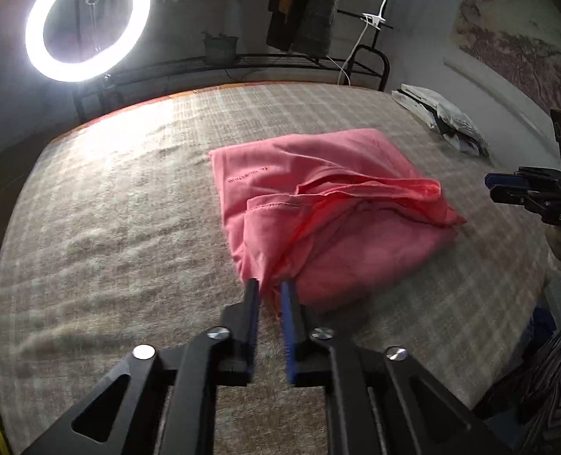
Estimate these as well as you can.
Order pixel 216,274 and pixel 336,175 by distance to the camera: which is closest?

pixel 216,274

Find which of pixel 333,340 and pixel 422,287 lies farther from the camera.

pixel 422,287

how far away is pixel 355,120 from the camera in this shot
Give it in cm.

approx. 40.0 cm

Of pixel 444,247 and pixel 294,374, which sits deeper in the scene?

pixel 444,247

